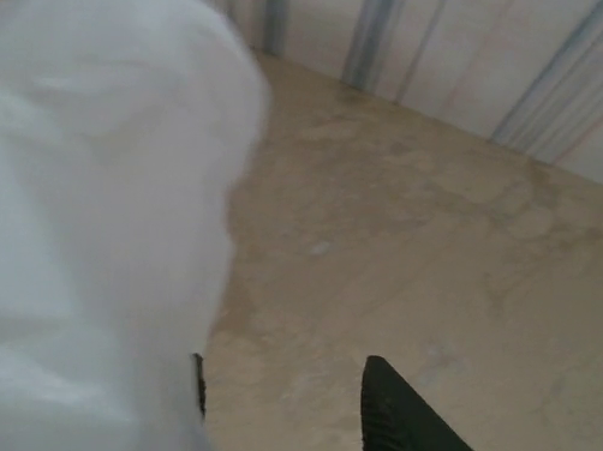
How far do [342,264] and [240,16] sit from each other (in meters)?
0.23

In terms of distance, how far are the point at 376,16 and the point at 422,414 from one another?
0.33m

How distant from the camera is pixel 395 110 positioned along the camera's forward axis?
416 millimetres

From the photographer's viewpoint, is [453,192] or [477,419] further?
[453,192]

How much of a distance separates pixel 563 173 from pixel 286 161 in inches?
9.29

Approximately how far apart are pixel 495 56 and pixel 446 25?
43mm

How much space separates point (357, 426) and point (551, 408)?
0.440 feet

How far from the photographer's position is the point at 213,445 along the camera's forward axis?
290mm

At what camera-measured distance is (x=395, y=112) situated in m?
0.42

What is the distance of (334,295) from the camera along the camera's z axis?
0.34m

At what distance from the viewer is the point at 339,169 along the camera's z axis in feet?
1.26

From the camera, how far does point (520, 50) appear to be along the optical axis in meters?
0.34

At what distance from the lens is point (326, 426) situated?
303 mm

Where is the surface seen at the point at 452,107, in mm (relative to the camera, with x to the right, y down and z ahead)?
(126, -99, 400)

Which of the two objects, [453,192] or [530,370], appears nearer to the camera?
[530,370]

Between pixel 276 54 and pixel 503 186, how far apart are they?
8.95 inches

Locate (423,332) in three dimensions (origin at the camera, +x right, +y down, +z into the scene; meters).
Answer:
(0.085, 0.075, 0.336)

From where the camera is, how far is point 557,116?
369mm

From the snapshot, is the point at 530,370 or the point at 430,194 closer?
the point at 530,370

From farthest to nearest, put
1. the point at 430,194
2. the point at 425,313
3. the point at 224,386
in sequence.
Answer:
the point at 430,194, the point at 425,313, the point at 224,386

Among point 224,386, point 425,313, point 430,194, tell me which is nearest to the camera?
point 224,386

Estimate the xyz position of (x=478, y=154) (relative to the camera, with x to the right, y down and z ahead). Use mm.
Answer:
(150, -61, 407)

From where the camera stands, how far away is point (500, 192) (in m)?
0.39
